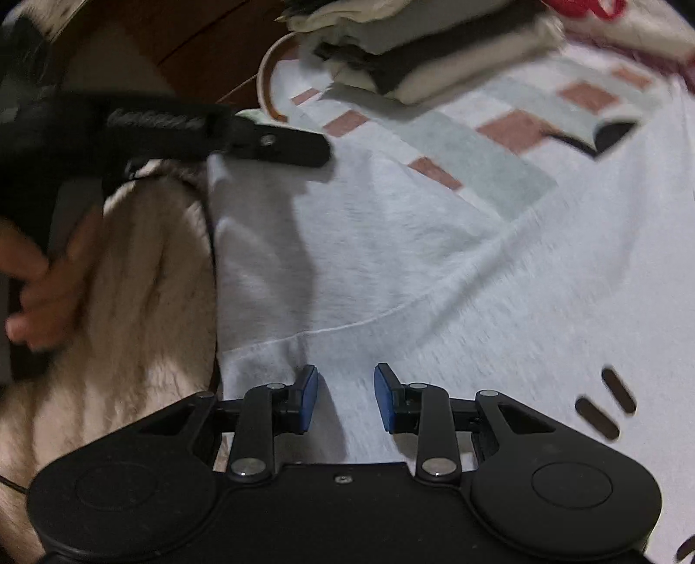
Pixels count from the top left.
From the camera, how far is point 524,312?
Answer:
171 mm
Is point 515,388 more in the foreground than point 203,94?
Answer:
yes
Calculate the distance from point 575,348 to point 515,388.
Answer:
44 mm
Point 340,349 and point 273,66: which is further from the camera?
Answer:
point 273,66
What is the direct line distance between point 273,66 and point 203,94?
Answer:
190 mm
